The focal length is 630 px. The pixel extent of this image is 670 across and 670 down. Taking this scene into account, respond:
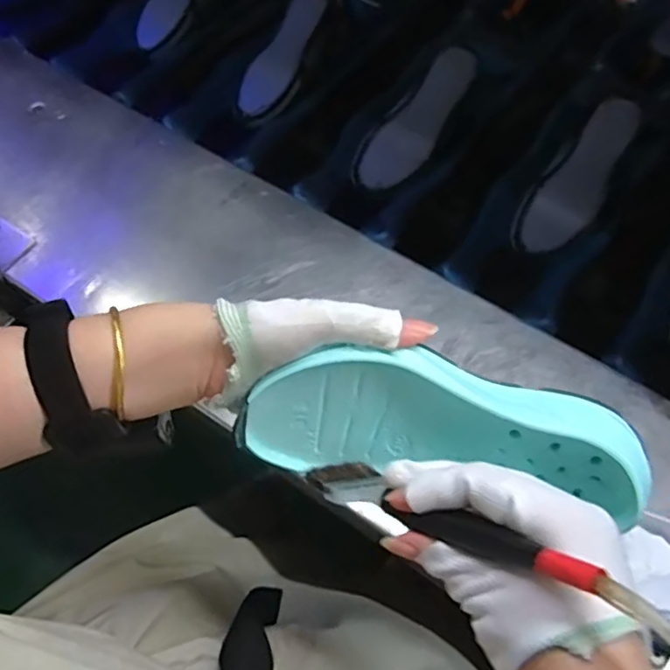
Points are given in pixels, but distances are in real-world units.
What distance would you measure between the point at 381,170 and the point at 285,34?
223mm

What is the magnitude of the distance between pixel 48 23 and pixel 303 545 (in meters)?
0.802

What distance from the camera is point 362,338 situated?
1.051 feet

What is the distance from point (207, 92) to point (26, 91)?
0.205 metres

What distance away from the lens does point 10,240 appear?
608mm

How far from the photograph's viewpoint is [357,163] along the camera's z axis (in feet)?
2.326

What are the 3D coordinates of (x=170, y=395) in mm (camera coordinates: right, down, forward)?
(-87, 32, 329)

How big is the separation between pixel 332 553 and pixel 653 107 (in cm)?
65.3

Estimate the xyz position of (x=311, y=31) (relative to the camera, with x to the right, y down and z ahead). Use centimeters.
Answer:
(-2.8, -37.3, 77.0)

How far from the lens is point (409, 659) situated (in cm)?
45.6

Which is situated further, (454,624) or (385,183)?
(385,183)

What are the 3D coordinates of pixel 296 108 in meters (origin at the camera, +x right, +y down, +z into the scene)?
(-0.046, -0.275, 0.762)

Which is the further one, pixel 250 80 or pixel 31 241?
pixel 250 80

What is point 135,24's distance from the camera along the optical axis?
82.4 centimetres

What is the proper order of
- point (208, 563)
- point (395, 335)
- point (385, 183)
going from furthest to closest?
point (385, 183), point (208, 563), point (395, 335)

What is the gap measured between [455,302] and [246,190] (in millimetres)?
243

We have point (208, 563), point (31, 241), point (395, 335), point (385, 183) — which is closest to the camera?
point (395, 335)

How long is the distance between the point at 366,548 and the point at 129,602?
11.88 inches

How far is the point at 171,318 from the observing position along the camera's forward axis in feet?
1.061

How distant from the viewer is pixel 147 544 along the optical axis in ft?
1.824

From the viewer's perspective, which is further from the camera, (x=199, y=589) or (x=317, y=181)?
(x=317, y=181)

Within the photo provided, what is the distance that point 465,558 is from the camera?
10.92 inches

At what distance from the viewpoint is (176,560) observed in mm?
530
